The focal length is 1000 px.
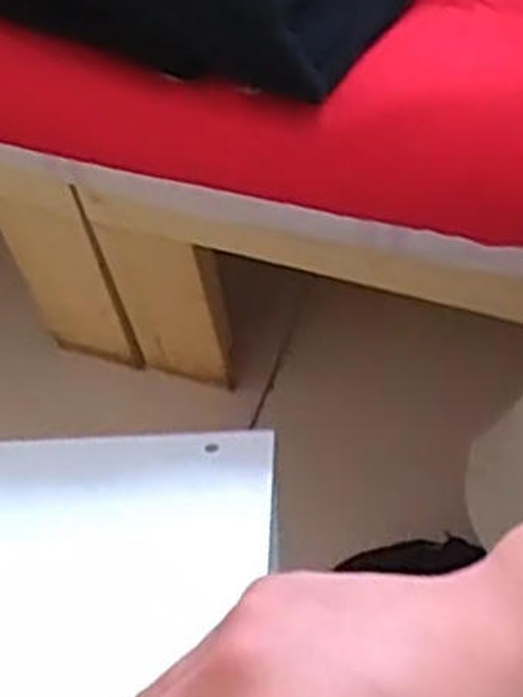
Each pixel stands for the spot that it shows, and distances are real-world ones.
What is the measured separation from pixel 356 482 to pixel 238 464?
50.0 centimetres

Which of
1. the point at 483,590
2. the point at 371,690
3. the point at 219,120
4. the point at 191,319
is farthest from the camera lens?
the point at 191,319

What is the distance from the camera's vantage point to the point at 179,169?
595 millimetres

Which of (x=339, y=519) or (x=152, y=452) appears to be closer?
(x=152, y=452)

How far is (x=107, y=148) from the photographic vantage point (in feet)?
1.976

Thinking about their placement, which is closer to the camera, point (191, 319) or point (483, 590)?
point (483, 590)

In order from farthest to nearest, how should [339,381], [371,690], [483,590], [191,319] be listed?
[339,381] → [191,319] → [483,590] → [371,690]

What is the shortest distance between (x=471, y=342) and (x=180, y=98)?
0.476 meters

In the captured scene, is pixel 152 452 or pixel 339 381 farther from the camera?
pixel 339 381

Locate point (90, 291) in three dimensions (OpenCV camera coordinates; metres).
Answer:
(-0.157, -0.054, 0.935)

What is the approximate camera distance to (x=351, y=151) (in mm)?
537

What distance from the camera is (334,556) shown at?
3.495 ft

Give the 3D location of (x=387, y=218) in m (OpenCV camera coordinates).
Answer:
(0.072, -0.074, 0.564)

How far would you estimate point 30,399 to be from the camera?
121.9cm

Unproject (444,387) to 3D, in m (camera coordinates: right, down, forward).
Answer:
(0.179, 0.037, 0.988)

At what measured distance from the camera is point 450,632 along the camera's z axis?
0.288m

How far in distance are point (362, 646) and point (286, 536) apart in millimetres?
789

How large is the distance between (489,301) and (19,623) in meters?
0.379

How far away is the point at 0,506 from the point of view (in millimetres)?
559

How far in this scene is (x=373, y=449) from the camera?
1.031m

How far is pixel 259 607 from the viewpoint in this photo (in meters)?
0.291

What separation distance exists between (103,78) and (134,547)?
26.1cm

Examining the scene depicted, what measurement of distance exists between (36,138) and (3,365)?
619 mm
